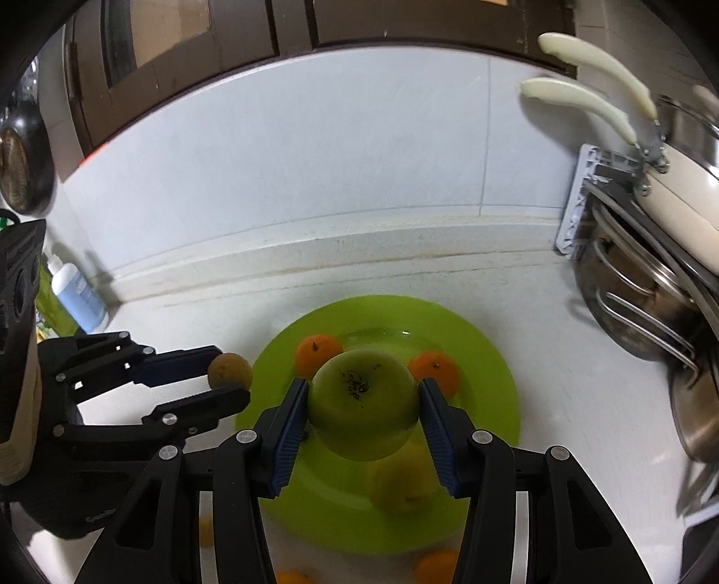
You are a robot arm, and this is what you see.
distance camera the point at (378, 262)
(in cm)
33.6 cm
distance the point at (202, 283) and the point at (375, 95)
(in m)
0.318 m
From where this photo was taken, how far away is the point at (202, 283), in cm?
34.2 cm
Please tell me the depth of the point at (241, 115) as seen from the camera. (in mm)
208 mm
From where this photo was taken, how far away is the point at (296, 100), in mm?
206 mm
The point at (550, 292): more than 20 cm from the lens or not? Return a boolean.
True
